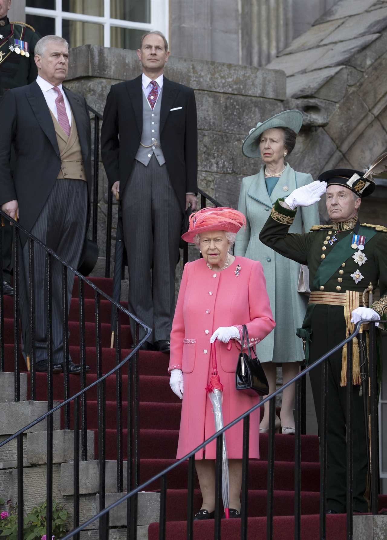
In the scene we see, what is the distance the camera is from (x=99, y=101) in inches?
653

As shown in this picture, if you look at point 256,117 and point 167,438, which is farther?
point 256,117

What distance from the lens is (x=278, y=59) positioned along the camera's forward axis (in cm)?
2005

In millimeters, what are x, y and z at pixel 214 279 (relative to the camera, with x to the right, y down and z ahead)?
(102, 46, 10734)

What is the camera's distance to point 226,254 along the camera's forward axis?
1082 cm

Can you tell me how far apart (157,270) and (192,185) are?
25.5 inches

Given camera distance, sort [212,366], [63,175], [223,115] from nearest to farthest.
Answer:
[212,366]
[63,175]
[223,115]

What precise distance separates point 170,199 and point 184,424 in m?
3.35

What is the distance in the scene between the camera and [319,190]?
36.7 feet

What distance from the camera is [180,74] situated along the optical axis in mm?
17250

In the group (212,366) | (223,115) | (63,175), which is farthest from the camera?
(223,115)

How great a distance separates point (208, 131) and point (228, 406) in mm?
7150

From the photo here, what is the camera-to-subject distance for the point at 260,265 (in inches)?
425

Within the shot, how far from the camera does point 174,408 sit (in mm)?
12602

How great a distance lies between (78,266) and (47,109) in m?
0.95

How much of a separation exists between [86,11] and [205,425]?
966 cm

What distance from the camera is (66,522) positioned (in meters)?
11.0

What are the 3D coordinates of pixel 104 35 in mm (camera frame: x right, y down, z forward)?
(-777, -2038, 19594)

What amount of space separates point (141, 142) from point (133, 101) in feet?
0.89

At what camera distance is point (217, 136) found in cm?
1744

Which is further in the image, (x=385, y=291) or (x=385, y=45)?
(x=385, y=45)

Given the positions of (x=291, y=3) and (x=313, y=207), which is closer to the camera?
(x=313, y=207)

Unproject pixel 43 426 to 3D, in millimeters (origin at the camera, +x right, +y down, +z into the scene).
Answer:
(-767, 803, 11555)
